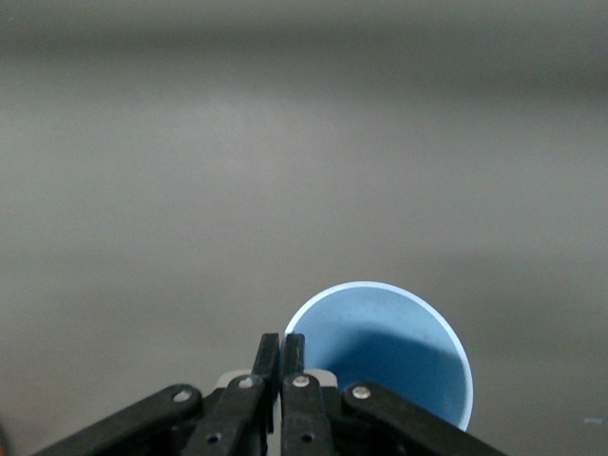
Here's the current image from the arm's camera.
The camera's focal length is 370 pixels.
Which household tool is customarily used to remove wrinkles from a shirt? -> A clothes iron.
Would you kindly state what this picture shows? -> The picture shows a black gripper beside a light blue cup against a plain grey surface.
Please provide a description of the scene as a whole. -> A black mechanical gripper with visible screws extends from the bottom edge of the image, with its fingers close together. Beside the fingers is an open light blue cup with a pale rim and a shadow inside it. The rest of the view is a largely empty, smooth grey surface with soft variations in shading.
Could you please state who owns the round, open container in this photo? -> The photo cannot show that.
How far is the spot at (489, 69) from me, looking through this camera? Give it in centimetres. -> 46.7 centimeters.
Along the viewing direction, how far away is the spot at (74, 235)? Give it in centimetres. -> 59.1 centimeters.
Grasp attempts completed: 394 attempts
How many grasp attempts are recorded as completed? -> A total of 394 attempts are recorded as completed.
